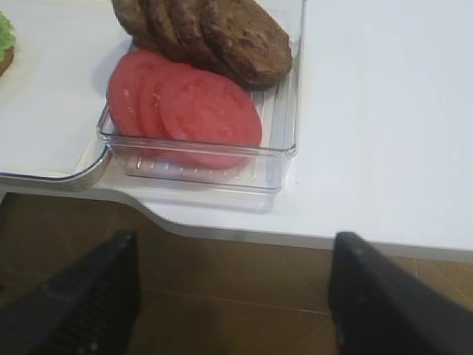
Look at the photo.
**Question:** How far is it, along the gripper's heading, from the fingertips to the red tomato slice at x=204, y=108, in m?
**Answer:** Approximately 0.212 metres.

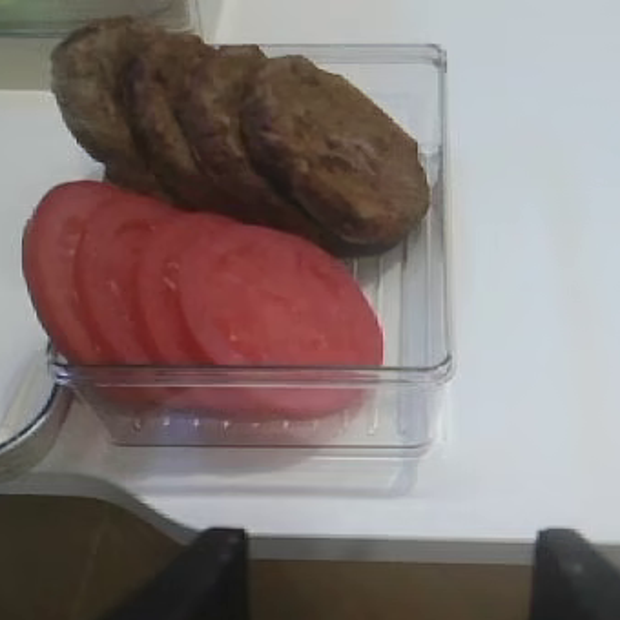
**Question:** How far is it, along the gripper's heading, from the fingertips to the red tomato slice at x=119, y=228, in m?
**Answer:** Approximately 0.212 metres.

